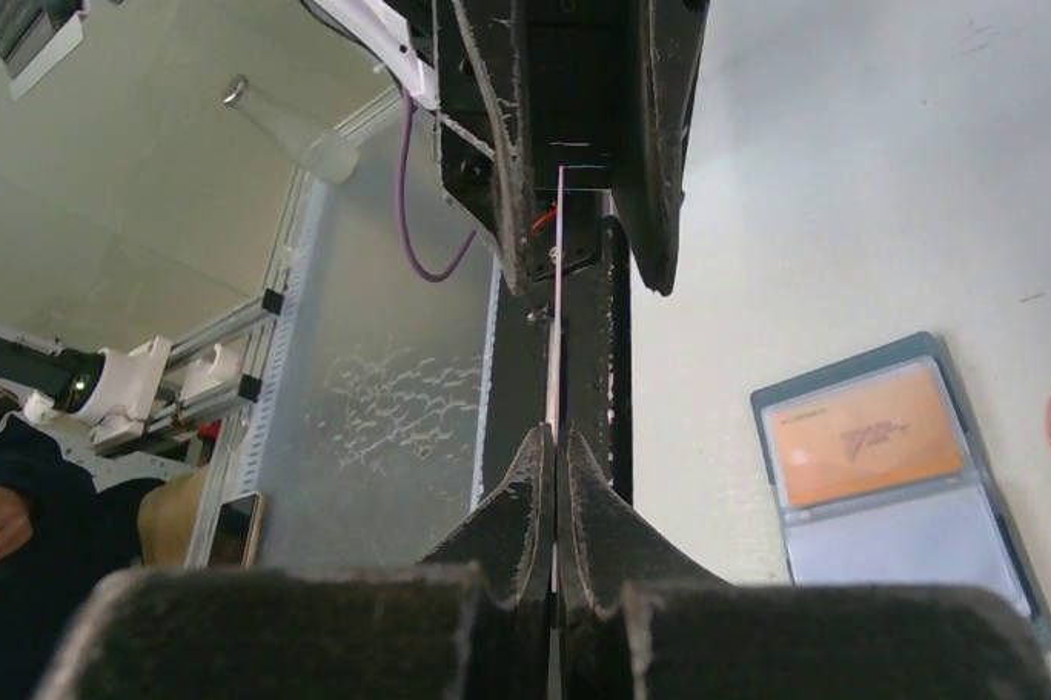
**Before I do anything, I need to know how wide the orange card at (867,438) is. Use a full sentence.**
Measured across, the orange card at (867,438) comes to 56 mm.

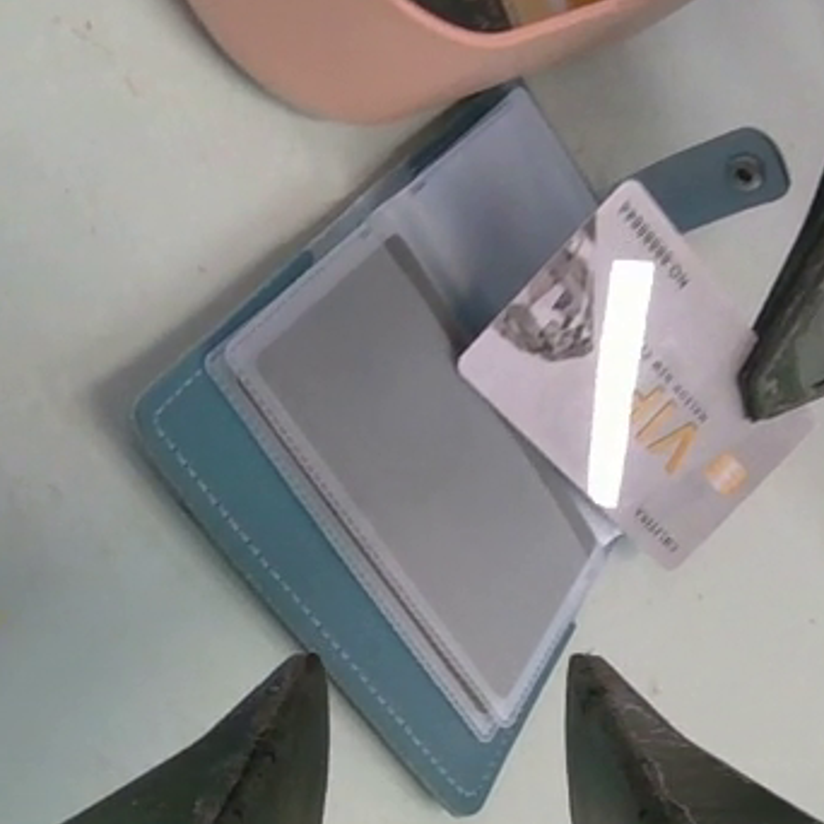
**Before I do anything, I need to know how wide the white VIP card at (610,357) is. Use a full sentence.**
Measured across, the white VIP card at (610,357) comes to 53 mm.

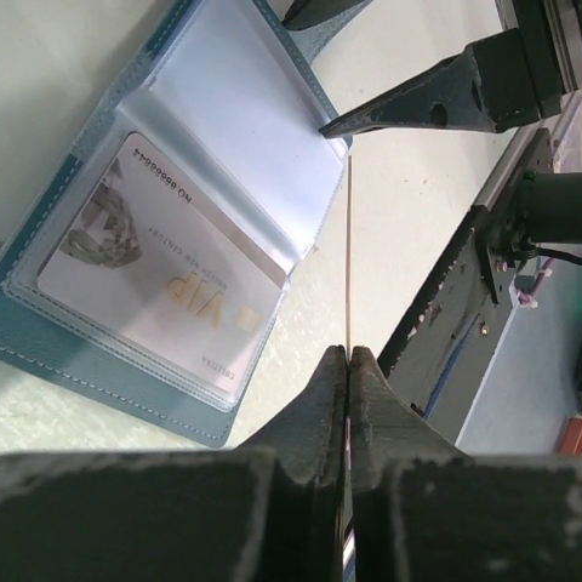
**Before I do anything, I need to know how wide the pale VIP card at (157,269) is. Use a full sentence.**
Measured across, the pale VIP card at (157,269) comes to 54 mm.

